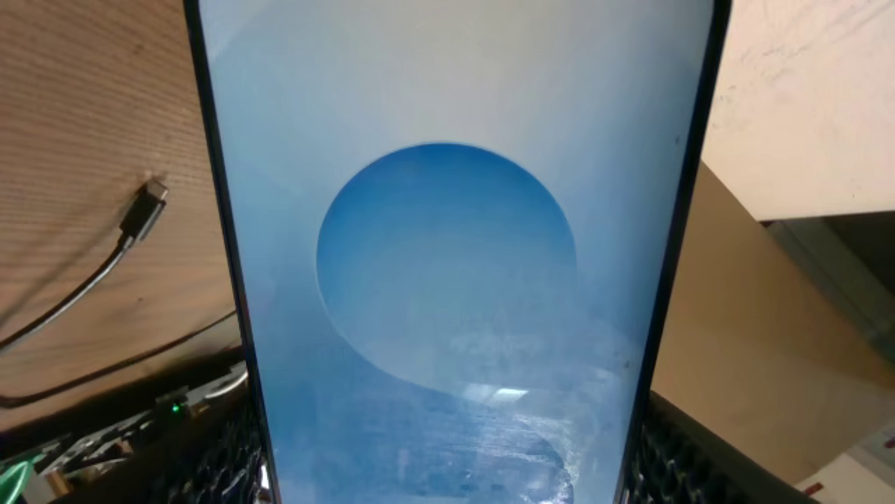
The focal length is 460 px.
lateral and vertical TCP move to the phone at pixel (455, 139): Right 0.2 cm / up 5.7 cm
